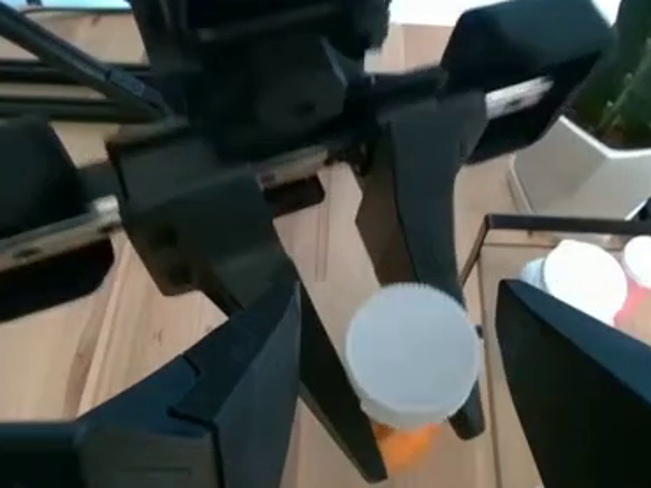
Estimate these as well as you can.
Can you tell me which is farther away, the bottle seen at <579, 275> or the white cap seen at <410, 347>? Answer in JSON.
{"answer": "bottle"}
